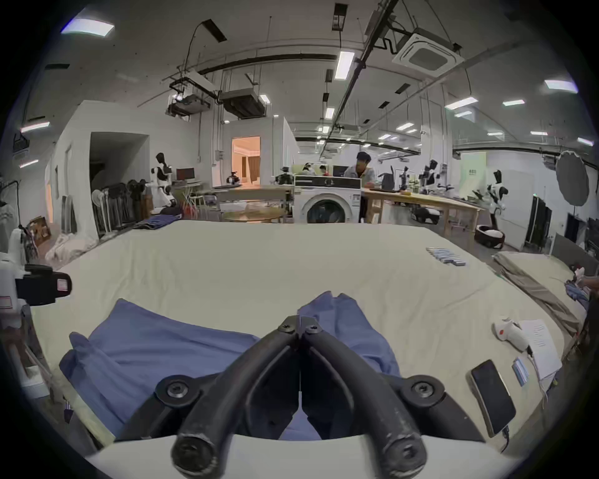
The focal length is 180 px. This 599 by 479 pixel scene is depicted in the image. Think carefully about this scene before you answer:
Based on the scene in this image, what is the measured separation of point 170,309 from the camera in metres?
0.329

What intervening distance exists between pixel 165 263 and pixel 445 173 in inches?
292.09

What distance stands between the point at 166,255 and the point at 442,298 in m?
0.937

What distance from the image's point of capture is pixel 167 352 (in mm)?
225

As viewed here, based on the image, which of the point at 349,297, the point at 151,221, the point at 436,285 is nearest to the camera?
the point at 349,297

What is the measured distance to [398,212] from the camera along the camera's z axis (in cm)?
503.1

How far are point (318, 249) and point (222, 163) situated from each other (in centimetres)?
660.4

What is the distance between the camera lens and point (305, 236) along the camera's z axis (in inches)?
32.19

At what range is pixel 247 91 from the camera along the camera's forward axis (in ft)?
12.514

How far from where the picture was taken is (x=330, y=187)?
145.1cm

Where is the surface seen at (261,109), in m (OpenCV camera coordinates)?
(-1.317, -4.472, 4.971)

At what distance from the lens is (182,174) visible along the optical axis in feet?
14.398

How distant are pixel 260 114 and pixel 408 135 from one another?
6.665m

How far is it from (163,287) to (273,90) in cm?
904.5

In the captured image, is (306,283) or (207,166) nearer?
(306,283)

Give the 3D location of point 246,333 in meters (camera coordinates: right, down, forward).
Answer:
(-0.102, 0.182, 0.305)

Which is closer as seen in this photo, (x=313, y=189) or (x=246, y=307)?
(x=246, y=307)

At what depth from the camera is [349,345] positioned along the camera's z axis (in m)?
0.264

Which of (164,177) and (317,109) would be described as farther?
(317,109)

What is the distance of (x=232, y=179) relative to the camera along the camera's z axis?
136.12 inches

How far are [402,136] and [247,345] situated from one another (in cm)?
955.5

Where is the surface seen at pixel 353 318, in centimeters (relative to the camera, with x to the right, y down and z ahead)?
(10.6, 15.3, 31.5)

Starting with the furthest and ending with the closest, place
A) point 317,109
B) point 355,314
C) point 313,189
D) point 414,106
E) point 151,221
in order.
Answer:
1. point 317,109
2. point 414,106
3. point 313,189
4. point 151,221
5. point 355,314
